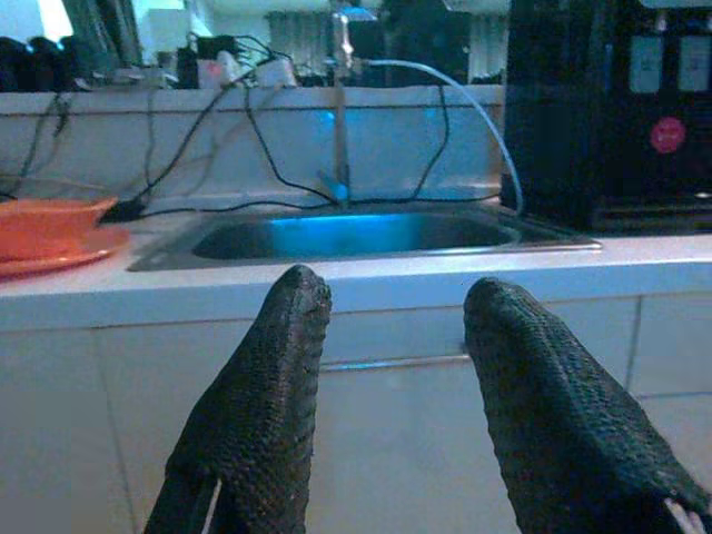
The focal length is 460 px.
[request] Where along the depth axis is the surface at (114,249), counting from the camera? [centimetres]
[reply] About 56.9 centimetres.
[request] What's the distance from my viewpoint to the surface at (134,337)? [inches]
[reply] About 17.4 inches.
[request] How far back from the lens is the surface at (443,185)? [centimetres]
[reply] About 98.2 centimetres.
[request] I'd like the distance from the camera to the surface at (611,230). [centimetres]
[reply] About 61.8 centimetres.
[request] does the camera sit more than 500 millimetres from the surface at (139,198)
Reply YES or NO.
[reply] YES.
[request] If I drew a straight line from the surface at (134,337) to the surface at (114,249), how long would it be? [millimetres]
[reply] About 180 millimetres.
